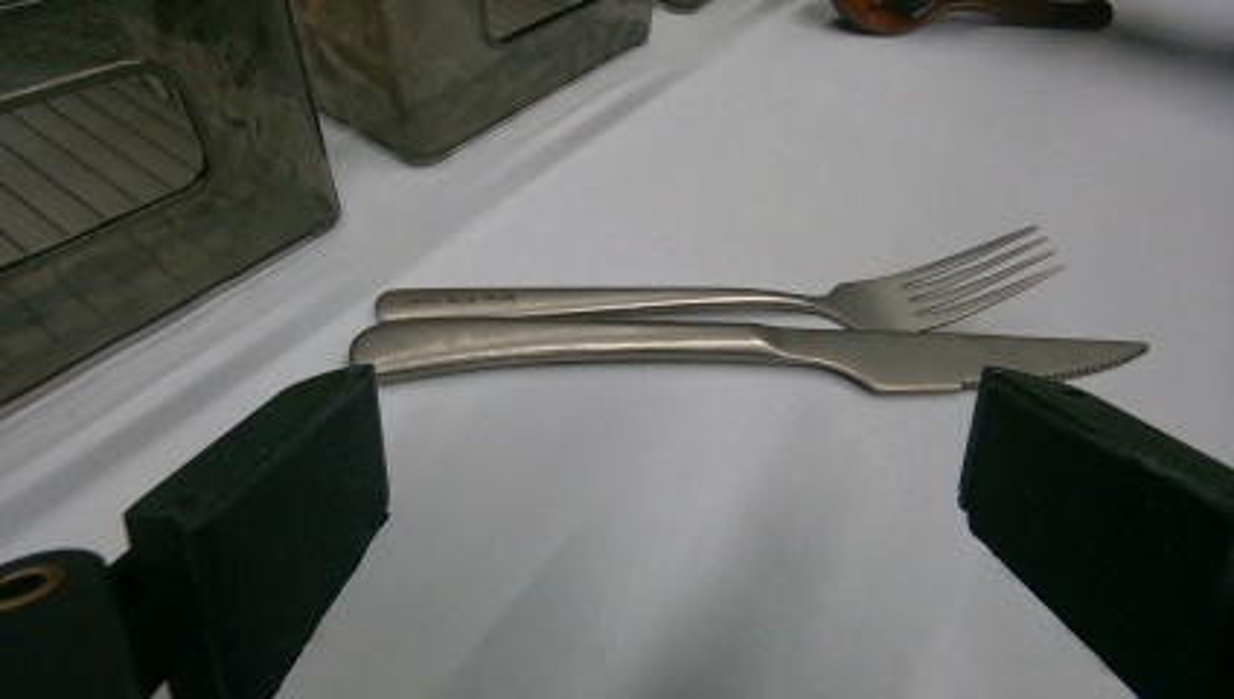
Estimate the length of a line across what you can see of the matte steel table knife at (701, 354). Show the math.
Actual span: about 21.9 cm
Edge pixels: (353, 347), (1116, 364)
Span in the image = sqrt((1116 - 353)^2 + (364 - 347)^2) = 763 px
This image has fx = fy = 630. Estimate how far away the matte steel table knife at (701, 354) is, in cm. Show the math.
Distance = focal length * actual span / span in the image = 630 * 21.9 / 763 = 18.1 cm
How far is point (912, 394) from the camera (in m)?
0.174
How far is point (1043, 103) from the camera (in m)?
0.300
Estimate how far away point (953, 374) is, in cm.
17.7
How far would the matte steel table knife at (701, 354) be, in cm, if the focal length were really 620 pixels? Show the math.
Distance = focal length * actual span / span in the image = 620 * 21.9 / 763 = 17.8 cm
